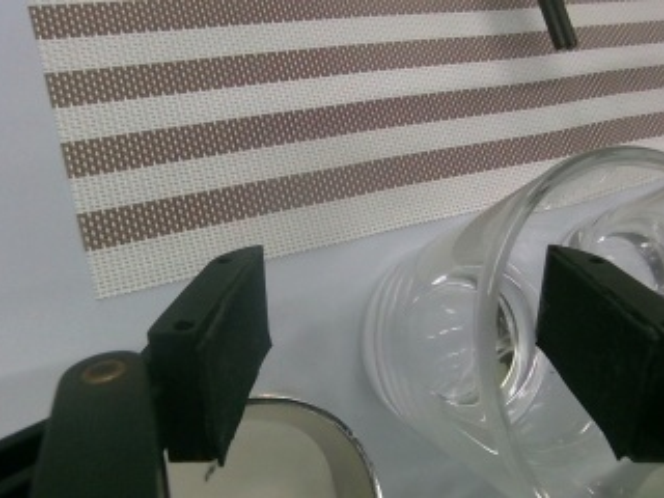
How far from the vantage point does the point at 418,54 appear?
0.569 ft

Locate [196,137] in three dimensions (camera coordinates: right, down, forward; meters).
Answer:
(-0.044, -0.036, 0.148)

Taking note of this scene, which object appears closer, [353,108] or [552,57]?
[353,108]

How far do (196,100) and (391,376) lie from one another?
11.1 centimetres

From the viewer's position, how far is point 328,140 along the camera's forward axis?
0.16 m

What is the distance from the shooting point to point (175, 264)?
140 mm

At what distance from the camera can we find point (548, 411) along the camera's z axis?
0.16m

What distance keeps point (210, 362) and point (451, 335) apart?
0.10m

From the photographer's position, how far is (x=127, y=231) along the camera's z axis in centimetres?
13.9

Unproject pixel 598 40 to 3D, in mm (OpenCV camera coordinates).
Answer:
(122, -95, 197)

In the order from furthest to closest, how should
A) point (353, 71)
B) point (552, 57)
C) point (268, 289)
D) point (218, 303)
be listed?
point (552, 57) > point (353, 71) > point (268, 289) > point (218, 303)

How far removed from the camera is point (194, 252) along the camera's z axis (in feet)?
0.47

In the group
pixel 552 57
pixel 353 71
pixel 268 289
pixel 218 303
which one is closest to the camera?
pixel 218 303

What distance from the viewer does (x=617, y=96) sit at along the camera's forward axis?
0.19 metres

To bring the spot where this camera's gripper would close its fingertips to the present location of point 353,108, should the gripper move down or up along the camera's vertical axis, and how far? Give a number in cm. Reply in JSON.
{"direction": "up", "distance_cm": 5.8}

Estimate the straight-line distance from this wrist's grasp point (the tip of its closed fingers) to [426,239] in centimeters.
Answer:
5.2

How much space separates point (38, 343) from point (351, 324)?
0.295 feet

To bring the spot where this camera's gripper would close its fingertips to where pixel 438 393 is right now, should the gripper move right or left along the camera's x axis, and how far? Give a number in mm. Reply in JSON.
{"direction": "right", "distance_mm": 20}

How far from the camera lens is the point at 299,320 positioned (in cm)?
14.5

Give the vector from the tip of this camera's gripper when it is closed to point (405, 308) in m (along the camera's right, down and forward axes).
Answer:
(0.009, 0.013, 0.041)

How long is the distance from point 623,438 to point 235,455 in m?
0.10

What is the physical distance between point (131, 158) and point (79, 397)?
9.7 centimetres

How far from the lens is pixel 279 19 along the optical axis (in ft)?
0.53

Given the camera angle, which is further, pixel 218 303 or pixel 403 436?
pixel 403 436

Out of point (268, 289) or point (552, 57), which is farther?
point (552, 57)

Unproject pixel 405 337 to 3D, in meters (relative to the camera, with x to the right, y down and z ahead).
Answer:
(0.025, 0.030, 0.152)

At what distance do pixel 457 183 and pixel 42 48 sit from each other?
14.3 cm
